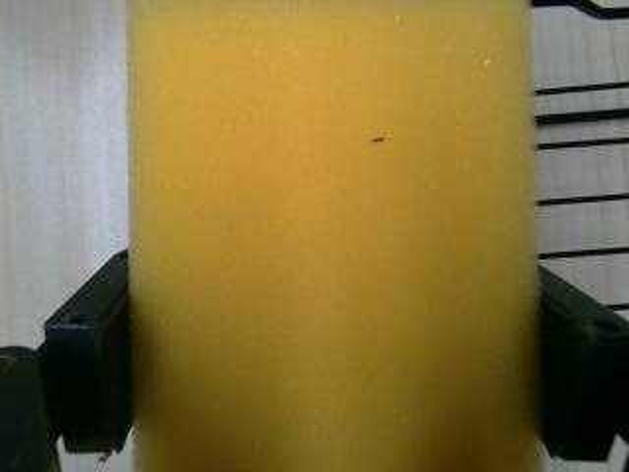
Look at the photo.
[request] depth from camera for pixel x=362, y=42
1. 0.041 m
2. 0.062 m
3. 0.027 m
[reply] 2
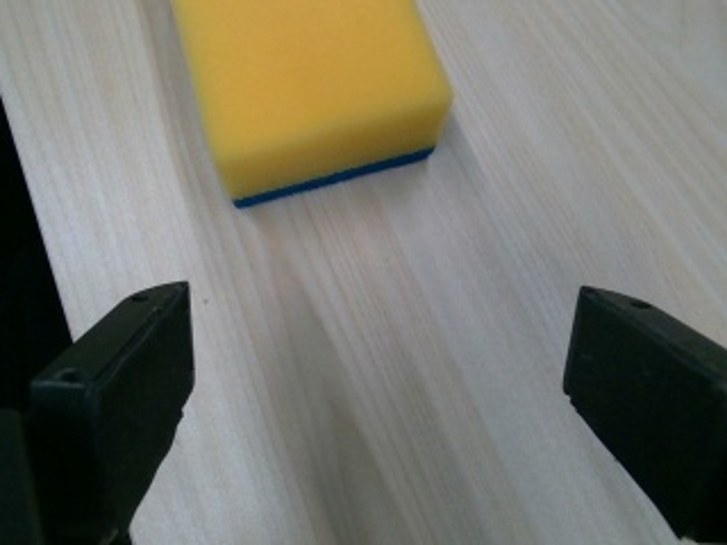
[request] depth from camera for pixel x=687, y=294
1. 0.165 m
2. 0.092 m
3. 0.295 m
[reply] 1
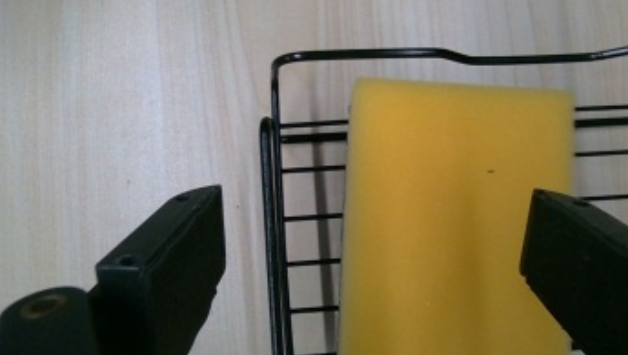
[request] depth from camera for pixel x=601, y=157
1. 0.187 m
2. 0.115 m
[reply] 1
